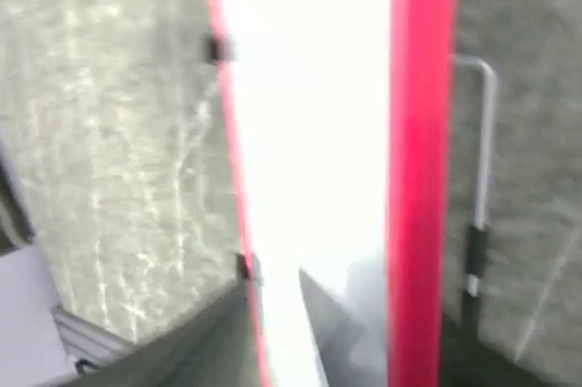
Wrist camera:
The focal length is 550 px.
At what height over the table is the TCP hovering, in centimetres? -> 14.4
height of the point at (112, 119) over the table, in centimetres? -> 0.0
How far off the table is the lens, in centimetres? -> 23.8
